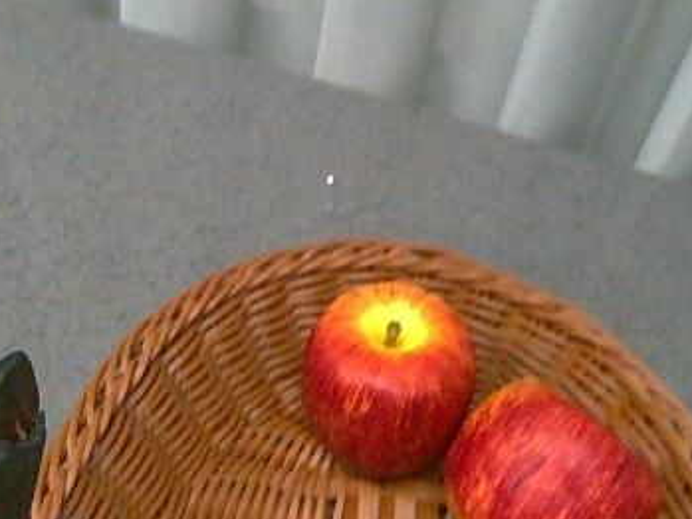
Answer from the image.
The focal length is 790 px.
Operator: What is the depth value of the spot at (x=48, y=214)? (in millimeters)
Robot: 447
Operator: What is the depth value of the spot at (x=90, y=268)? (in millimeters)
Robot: 421
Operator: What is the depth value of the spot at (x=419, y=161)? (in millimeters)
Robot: 534
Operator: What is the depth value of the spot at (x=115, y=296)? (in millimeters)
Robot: 410
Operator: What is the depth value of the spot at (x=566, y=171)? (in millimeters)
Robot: 553
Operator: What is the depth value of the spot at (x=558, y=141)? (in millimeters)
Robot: 583
